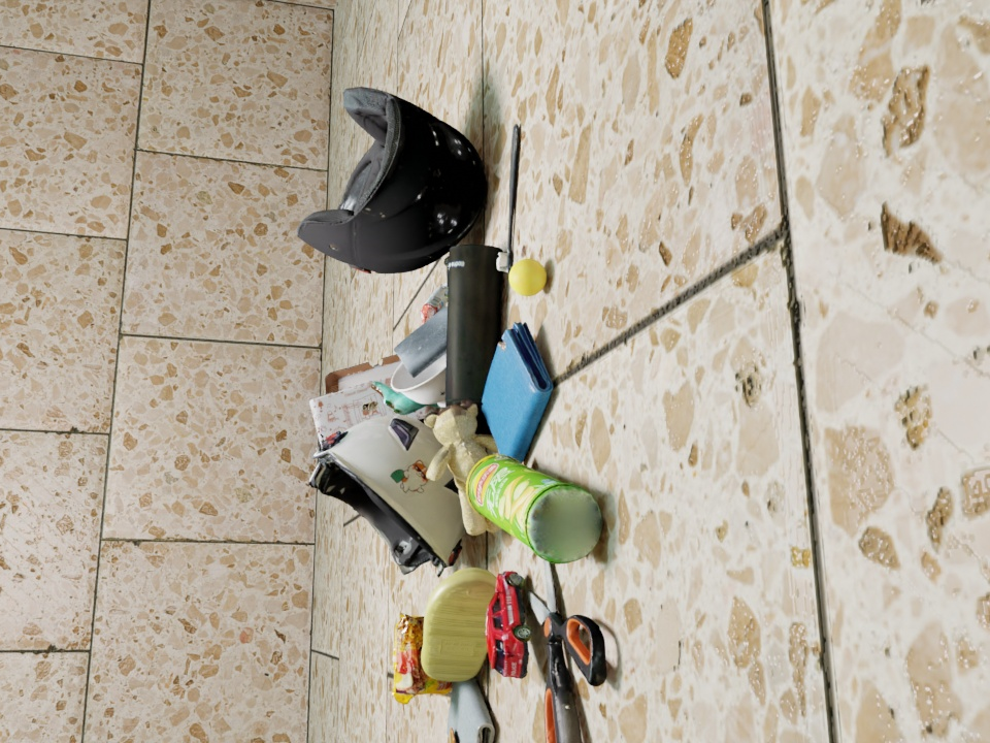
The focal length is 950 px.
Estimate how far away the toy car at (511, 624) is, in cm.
98.3
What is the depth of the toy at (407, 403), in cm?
129.3
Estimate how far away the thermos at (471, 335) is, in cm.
116.2
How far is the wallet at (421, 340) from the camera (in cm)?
126.2
